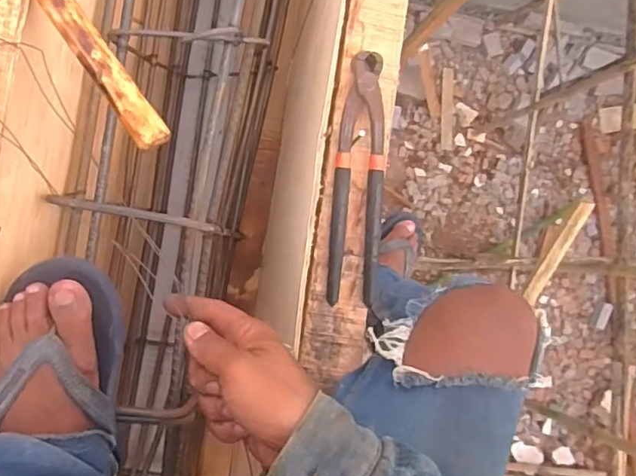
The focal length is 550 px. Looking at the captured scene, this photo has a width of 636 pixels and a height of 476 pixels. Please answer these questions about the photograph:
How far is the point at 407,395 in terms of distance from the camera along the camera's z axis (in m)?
0.422

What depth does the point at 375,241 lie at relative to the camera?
1.561 feet

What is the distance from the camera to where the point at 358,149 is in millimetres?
486

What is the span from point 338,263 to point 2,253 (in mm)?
272

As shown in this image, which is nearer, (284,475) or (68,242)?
(284,475)

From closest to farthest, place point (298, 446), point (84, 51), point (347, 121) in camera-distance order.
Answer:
point (298, 446), point (84, 51), point (347, 121)

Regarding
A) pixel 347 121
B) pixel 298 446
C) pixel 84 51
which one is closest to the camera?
pixel 298 446

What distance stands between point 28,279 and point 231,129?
449 millimetres

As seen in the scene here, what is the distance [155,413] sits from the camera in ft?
1.521

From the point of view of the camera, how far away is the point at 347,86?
48.2 cm

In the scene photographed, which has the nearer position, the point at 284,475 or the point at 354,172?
the point at 284,475

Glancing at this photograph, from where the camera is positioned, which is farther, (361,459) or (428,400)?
(428,400)

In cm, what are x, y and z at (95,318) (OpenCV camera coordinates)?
(-17.3, 6.3, 42.0)

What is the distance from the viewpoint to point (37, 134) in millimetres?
449

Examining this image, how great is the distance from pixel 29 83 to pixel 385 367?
363mm

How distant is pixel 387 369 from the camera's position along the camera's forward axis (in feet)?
1.476

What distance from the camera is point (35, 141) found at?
0.450 m

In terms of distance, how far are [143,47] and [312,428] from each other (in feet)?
1.749

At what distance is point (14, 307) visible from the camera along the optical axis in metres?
0.409

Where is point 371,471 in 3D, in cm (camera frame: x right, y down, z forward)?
(2.9, 12.8, 30.6)

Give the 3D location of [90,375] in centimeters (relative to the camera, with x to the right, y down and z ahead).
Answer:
(-17.5, 10.6, 41.5)

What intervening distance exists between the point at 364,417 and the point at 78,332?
0.225 m

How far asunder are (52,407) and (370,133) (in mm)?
335
